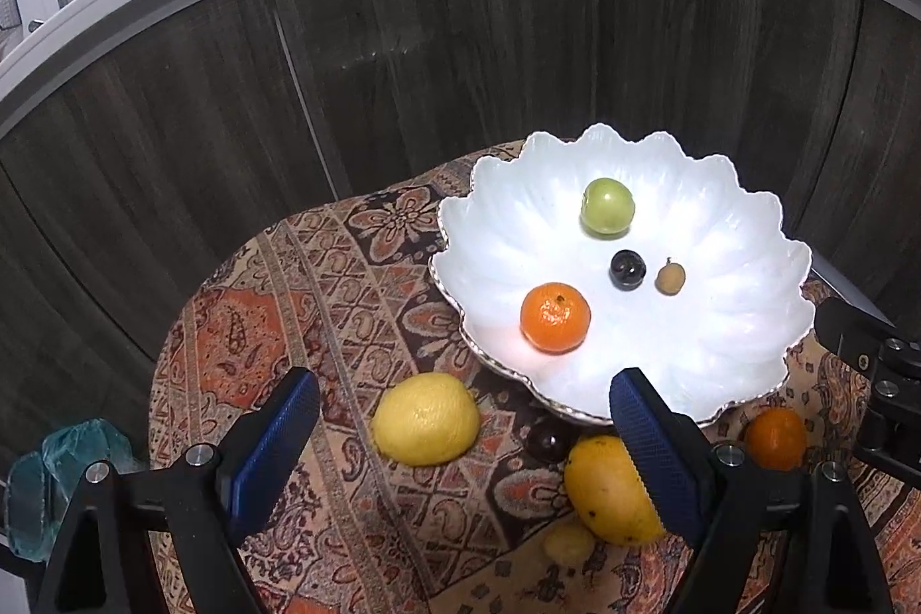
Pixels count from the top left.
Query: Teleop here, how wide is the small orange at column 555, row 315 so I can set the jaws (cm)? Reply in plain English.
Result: A grasp on the small orange at column 555, row 315 requires a jaw opening of about 4.7cm.
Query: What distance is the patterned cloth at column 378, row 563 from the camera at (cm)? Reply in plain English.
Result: Along the camera's viewing axis, the patterned cloth at column 378, row 563 is 18.6cm out.
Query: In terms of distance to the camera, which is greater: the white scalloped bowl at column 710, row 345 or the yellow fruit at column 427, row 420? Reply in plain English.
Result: Depth comparison of the white scalloped bowl at column 710, row 345 and the yellow fruit at column 427, row 420: the farther is the white scalloped bowl.
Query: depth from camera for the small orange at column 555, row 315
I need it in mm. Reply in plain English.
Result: From the viewpoint of this photo, the small orange at column 555, row 315 is 255mm away.
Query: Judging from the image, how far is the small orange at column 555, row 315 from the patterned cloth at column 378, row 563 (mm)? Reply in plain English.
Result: The distance from the small orange at column 555, row 315 to the patterned cloth at column 378, row 563 is 191mm.
